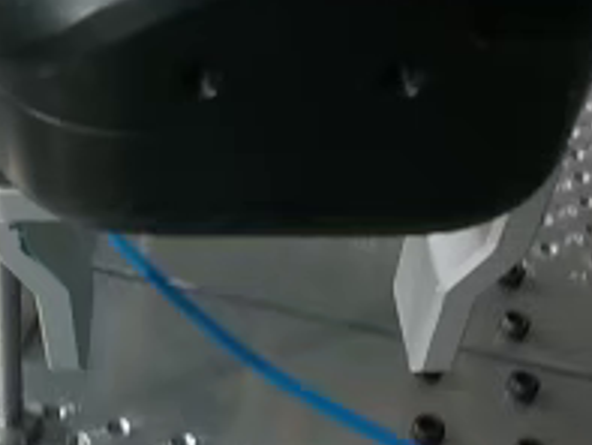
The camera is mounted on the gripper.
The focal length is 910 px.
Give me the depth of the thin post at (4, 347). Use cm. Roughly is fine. around 24 cm
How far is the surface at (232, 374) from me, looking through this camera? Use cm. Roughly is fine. around 29 cm
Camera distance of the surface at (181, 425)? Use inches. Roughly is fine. around 11 in
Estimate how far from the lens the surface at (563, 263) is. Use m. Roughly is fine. around 0.37 m
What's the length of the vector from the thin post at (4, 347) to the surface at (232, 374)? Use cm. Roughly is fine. around 8 cm
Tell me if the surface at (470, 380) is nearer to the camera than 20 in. yes
